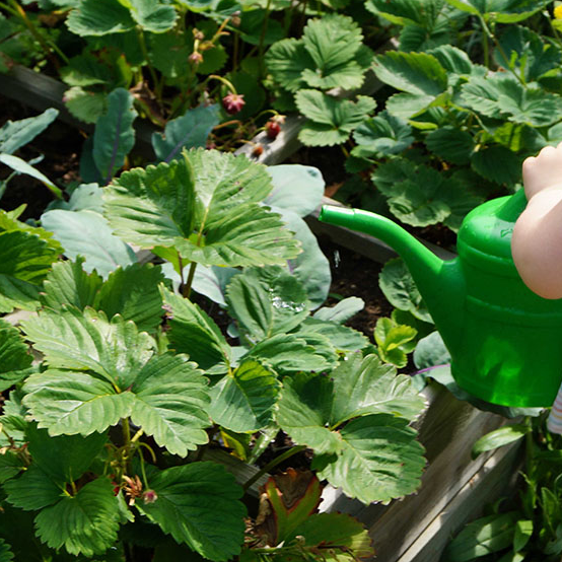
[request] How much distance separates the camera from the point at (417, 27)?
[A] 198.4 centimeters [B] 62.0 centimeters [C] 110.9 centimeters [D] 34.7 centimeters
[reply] [A] 198.4 centimeters
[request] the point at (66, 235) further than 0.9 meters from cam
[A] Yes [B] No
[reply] [A] Yes
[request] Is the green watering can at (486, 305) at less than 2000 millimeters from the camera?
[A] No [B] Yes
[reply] [B] Yes
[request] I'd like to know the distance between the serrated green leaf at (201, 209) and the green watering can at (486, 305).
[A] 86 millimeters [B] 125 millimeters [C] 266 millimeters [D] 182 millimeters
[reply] [C] 266 millimeters
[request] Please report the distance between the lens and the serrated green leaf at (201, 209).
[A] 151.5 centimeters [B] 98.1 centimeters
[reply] [A] 151.5 centimeters
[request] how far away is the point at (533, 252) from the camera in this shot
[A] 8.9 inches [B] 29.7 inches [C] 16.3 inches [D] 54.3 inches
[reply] [D] 54.3 inches
